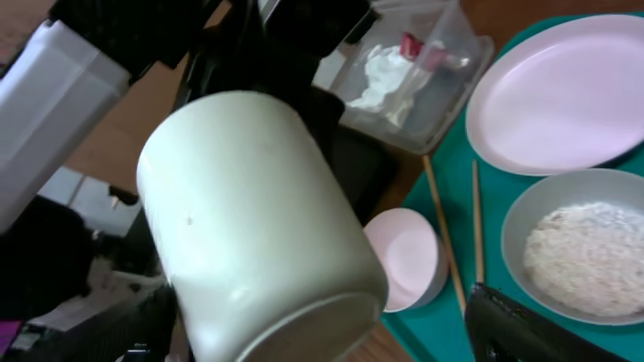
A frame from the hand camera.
Is the bowl at (404, 239) less than 0.2 m away from the gripper tips or not?
a) No
b) Yes
Answer:
a
